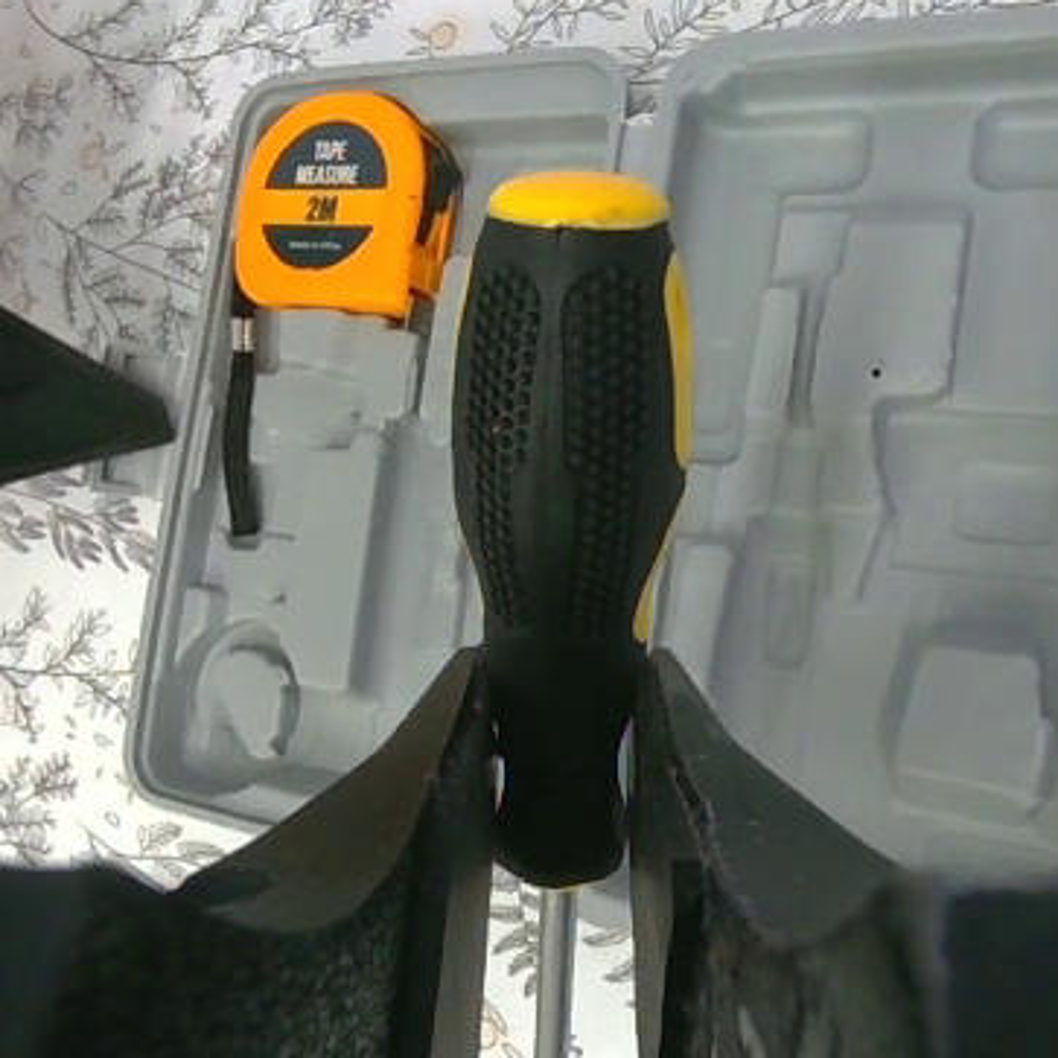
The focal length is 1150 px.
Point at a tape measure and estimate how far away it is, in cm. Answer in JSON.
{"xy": [348, 187], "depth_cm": 29.3}
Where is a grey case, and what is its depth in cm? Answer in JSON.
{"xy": [957, 228], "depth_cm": 24.9}
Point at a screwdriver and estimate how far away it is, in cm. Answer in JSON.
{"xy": [575, 310], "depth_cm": 11.0}
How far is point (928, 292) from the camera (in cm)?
24.8
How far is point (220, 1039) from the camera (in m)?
0.038
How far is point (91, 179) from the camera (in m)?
0.374
